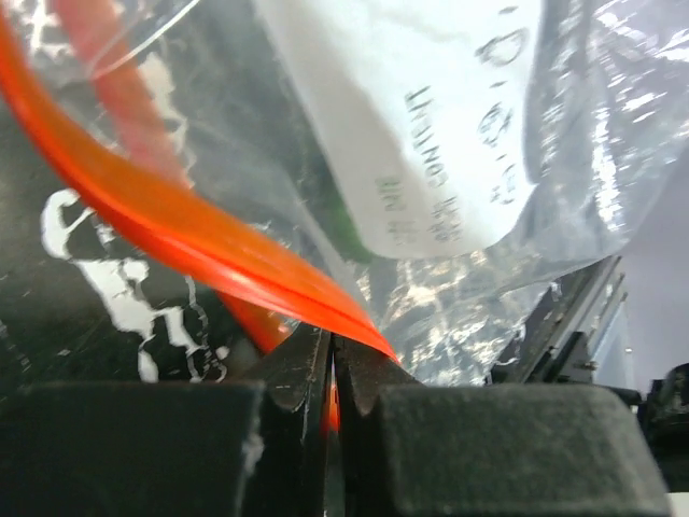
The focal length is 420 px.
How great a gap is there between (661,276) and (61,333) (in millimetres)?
641

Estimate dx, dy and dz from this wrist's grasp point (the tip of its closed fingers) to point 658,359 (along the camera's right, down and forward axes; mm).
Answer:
(440, 115, 419)

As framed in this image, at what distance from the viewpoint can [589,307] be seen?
47.7cm

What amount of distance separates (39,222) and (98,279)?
22 mm

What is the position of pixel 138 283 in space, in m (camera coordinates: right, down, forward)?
(-0.064, 0.007, 0.135)

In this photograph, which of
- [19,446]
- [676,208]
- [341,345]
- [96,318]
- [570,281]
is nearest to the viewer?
[19,446]

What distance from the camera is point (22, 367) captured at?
0.113 m

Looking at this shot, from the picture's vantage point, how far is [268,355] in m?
0.095

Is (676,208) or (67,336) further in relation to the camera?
(676,208)

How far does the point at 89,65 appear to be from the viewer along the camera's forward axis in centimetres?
11.6

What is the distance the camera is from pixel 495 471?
29mm

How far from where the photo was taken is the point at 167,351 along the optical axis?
0.141m

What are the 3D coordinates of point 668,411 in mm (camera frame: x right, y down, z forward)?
(234, 106, 294)

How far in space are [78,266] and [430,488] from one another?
126 millimetres

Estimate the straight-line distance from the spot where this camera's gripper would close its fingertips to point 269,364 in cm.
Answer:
6.1

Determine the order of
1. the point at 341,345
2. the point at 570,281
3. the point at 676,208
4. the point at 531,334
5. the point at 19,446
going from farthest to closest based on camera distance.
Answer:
the point at 676,208 > the point at 570,281 > the point at 531,334 > the point at 341,345 > the point at 19,446

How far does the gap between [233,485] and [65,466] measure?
1.2cm

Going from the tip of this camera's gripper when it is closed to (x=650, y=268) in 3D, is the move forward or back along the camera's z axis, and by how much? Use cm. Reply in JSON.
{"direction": "forward", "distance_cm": 38.7}

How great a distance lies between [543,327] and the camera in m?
0.376

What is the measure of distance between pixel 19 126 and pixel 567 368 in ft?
1.449

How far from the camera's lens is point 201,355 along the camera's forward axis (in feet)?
0.489

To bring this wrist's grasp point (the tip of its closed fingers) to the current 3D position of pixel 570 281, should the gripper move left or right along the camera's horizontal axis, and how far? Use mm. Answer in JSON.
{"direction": "right", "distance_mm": 245}

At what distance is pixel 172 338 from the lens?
14.2cm

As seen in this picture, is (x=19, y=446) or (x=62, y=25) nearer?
(x=19, y=446)

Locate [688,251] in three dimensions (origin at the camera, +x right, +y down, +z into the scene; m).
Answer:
(0.420, -0.012, 0.498)

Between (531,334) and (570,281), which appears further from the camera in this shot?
(570,281)

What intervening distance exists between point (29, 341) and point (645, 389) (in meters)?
0.728
